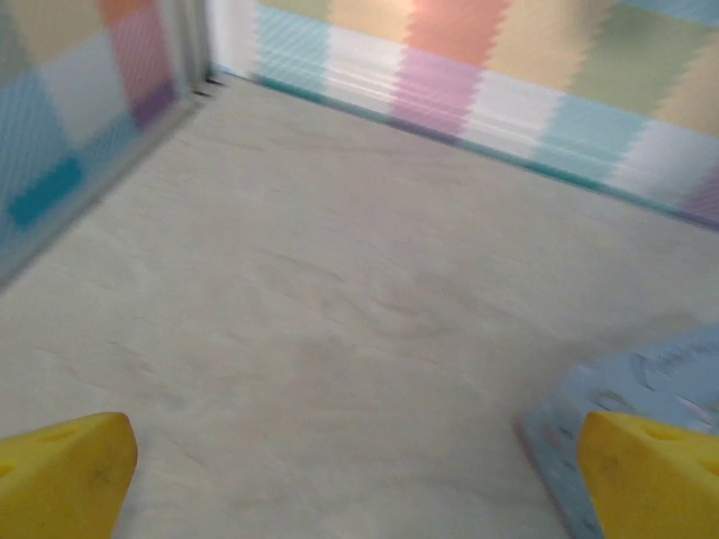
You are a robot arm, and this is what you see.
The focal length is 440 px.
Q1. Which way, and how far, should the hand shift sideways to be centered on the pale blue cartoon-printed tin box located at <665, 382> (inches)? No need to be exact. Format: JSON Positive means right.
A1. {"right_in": 7}

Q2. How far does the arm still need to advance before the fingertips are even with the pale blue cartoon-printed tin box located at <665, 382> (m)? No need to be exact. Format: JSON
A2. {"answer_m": 0.13}

